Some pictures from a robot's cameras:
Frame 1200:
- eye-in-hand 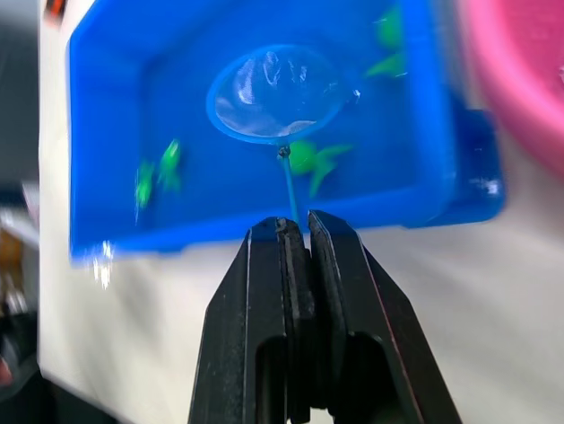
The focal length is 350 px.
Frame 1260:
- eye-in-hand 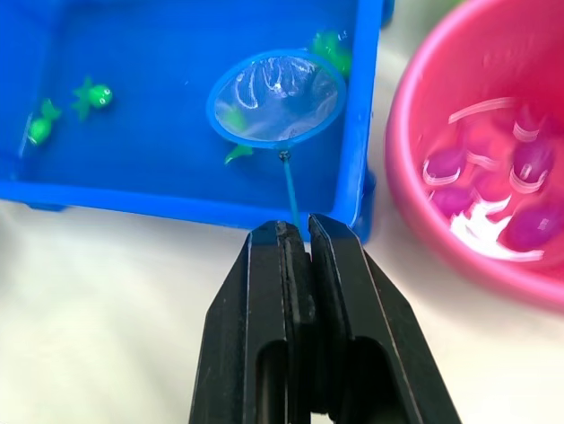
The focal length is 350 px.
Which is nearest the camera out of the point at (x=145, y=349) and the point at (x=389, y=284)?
the point at (x=389, y=284)

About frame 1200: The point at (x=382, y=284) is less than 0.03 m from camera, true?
no

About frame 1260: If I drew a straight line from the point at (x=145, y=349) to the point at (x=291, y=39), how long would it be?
0.229 m

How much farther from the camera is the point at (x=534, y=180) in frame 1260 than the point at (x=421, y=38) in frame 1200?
0.071 m

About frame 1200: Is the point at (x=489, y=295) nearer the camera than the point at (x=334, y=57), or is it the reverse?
the point at (x=489, y=295)

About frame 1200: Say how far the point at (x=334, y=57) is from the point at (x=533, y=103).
0.105 m

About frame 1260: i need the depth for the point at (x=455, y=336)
0.190 m

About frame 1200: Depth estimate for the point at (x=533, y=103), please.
0.101 m

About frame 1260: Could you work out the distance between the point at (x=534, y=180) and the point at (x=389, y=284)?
0.166 m

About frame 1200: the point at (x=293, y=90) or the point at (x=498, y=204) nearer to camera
the point at (x=498, y=204)

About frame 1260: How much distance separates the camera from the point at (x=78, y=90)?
0.271 m

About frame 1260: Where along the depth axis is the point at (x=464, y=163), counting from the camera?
0.192 m

